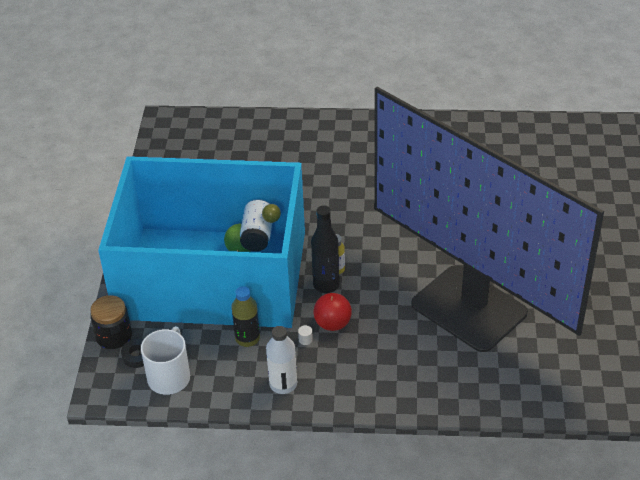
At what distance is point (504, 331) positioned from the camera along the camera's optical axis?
2663mm

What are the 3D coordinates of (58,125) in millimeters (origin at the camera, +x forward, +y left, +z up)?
(4248, 906, 397)

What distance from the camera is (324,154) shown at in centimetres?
310.9

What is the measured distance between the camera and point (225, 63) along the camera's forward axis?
447.3 cm

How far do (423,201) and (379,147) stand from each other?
149mm

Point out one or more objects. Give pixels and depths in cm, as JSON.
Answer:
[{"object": "monitor", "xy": [482, 227], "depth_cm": 252.4}, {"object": "jar", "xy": [110, 322], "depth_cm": 261.0}]

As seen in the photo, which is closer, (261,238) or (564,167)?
(261,238)

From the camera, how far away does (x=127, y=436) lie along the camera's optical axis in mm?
3304

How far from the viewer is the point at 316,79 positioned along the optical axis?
4390mm

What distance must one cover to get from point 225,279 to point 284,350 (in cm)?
22.6

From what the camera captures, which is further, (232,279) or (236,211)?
(236,211)

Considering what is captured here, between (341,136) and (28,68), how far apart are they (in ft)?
5.828

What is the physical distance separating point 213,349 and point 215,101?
181.1 centimetres

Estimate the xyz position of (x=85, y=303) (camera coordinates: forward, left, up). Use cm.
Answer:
(365.2, 69.9, -18.9)

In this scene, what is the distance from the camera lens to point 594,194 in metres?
2.976

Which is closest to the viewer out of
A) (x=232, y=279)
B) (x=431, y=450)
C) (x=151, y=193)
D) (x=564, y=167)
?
(x=232, y=279)

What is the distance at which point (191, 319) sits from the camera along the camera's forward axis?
2.710 meters

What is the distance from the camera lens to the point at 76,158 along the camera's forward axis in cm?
412.2
